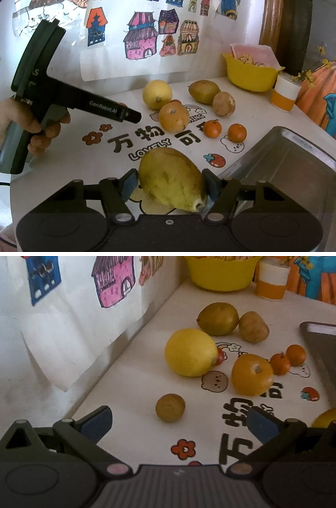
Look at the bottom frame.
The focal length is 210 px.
Q1. the small round brownish fruit @ [170, 407] broader than 13 millimetres
Format: JSON
A1. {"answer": true}

Q2. So how far away from us is the small round brownish fruit @ [170, 407] in this picture, in mm? Roughly is fine. Format: JSON
A2. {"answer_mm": 190}

